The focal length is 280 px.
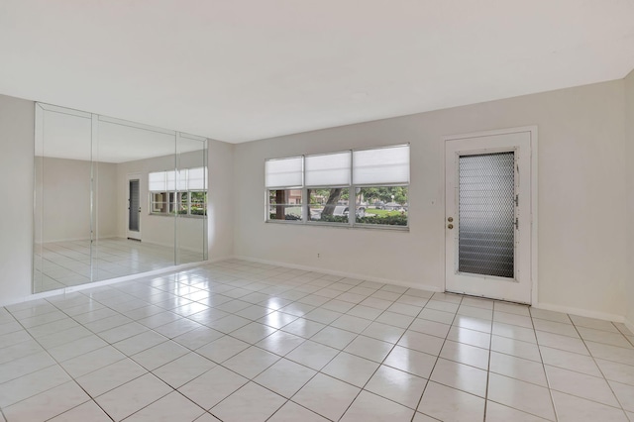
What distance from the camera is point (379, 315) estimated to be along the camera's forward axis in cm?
329

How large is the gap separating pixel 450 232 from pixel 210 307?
342 cm

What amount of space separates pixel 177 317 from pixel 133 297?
117 cm

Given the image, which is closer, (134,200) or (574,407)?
(574,407)

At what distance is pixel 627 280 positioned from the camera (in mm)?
3027

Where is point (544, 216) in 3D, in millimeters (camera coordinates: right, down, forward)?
(2810, 67, 3447)

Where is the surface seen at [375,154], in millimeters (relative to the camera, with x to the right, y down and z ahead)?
(981, -948, 4641)

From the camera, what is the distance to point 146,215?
17.4ft

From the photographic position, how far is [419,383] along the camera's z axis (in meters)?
2.06

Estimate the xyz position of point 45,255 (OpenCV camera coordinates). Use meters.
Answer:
(-3.84, 0.62, 3.94)

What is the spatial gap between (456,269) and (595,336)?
1.50 meters

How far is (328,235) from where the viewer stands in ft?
16.8

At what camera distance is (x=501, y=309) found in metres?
3.47

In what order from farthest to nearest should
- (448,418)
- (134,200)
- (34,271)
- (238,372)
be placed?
(134,200), (34,271), (238,372), (448,418)

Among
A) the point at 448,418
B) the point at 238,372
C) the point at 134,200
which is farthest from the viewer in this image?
the point at 134,200

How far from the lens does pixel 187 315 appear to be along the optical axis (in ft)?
10.7

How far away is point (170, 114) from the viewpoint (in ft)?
14.4

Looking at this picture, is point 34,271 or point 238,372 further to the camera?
point 34,271

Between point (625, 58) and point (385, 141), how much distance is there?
2621 millimetres

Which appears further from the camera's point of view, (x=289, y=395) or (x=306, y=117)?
(x=306, y=117)

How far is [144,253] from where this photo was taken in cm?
522

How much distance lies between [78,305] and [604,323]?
20.5 ft

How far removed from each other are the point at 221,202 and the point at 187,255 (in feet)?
4.36
